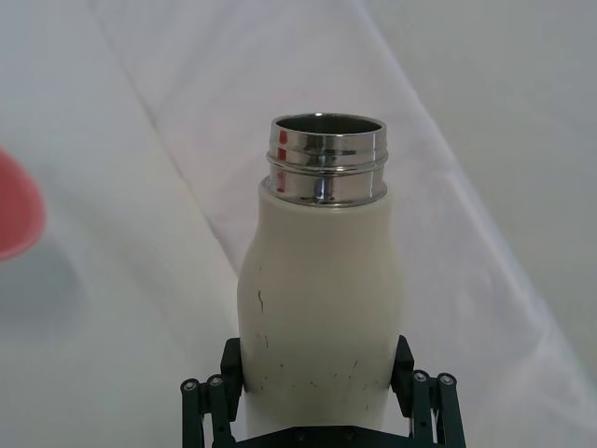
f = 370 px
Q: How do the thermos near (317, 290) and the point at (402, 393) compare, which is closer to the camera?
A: the thermos near (317, 290)
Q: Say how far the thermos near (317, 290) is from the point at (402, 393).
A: 6.5 cm
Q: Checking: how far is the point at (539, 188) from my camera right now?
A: 41.4 cm
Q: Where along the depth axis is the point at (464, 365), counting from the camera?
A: 40.8 cm
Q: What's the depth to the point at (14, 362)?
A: 20.9 cm
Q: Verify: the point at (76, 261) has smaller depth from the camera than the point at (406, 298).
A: yes
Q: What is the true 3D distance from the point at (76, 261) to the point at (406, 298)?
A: 32.7 cm
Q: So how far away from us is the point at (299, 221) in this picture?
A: 11.5 cm
